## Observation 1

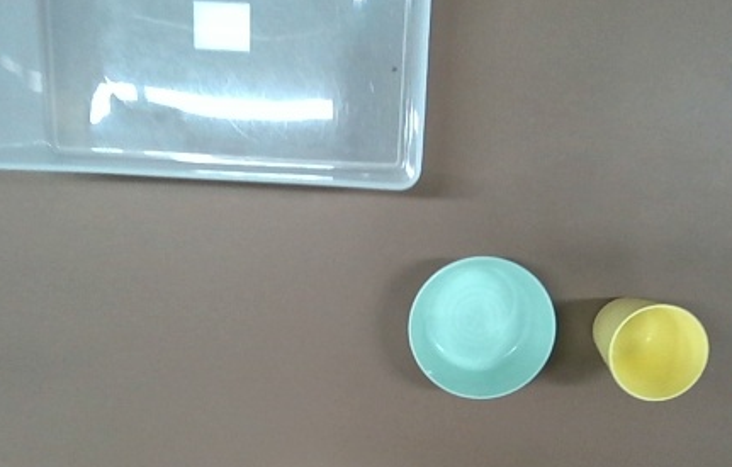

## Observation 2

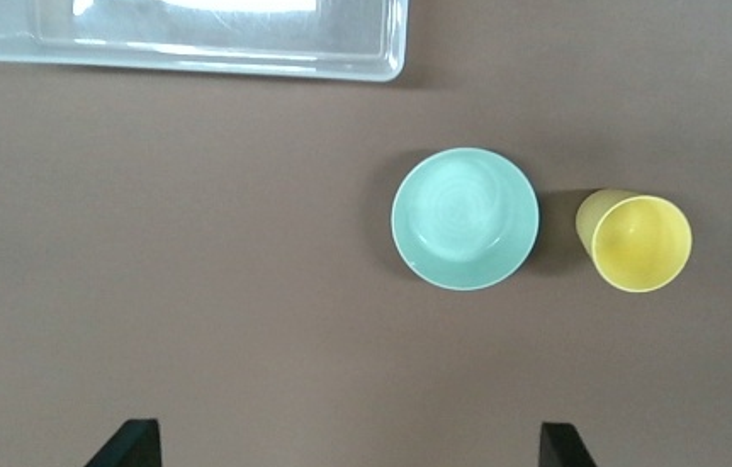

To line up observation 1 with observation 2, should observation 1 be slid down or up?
Up
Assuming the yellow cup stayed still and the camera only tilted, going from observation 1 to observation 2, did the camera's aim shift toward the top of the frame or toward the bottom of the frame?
Toward the bottom of the frame
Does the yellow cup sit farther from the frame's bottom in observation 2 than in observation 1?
Yes
